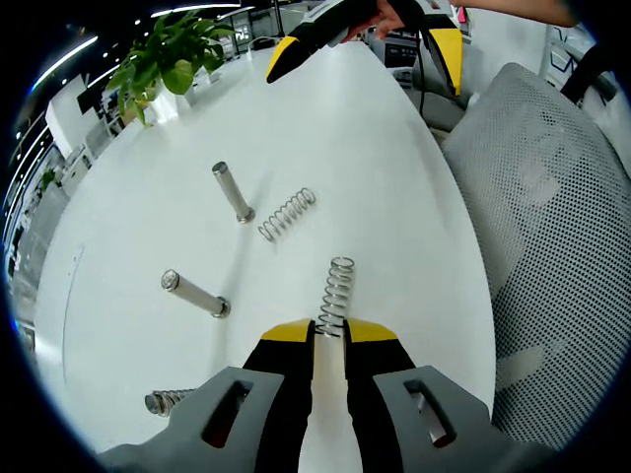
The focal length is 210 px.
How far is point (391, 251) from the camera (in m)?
0.148
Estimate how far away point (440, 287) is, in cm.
12.9
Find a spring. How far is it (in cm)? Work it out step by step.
Pixel: (292, 209)
Edges: (263, 236), (311, 191)
Size in the image = √((311 - 263)² + (236 - 191)²) = 66 px
Actual size ≈ 5.7 cm
Depth = focal length × actual size / size in the image = 210 × 5.7 / 66 = 18.1 cm
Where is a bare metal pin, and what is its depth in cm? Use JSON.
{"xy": [174, 283], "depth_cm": 8.3}
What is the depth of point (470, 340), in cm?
10.4
